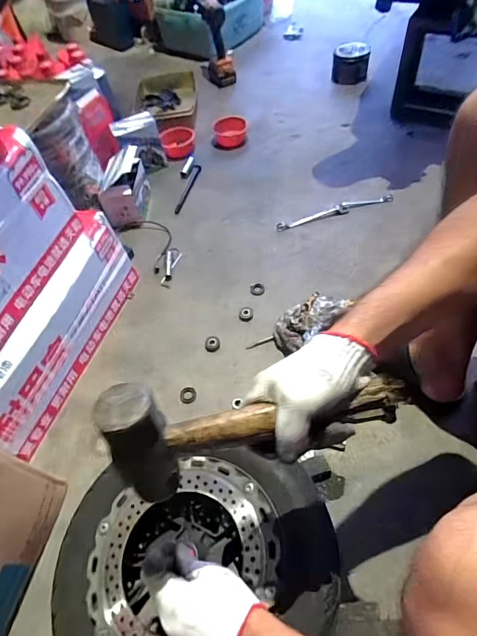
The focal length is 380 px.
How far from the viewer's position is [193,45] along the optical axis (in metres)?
1.856

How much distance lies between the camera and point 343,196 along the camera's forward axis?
1076 millimetres

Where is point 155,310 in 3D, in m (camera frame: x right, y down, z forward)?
(-0.192, -0.016, 0.890)

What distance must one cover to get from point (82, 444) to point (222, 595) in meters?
0.412

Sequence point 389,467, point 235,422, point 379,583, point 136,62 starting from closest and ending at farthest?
point 235,422
point 379,583
point 389,467
point 136,62

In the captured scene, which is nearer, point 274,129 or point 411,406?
point 411,406

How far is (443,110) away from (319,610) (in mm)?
1566

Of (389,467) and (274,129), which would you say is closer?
(389,467)

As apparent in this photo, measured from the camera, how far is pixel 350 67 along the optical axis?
153.2cm

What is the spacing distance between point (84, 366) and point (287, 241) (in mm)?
576

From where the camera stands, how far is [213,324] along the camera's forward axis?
33.41 inches

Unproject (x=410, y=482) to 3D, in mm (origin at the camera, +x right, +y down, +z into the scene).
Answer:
(286, 274, 614)

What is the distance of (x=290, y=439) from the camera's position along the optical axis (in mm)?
305

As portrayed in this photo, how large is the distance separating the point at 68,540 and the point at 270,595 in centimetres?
30.3

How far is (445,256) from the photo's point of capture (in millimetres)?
336

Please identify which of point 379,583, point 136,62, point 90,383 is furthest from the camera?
point 136,62

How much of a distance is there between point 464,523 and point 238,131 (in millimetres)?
1360

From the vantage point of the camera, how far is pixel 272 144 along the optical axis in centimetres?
127.1

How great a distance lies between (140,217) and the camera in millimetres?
1133

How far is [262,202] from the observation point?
1108 mm

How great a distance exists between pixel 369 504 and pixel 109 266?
0.694 meters

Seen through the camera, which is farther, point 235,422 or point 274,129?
point 274,129

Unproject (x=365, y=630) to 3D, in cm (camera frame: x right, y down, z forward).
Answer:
(17.1, 42.2, 49.1)
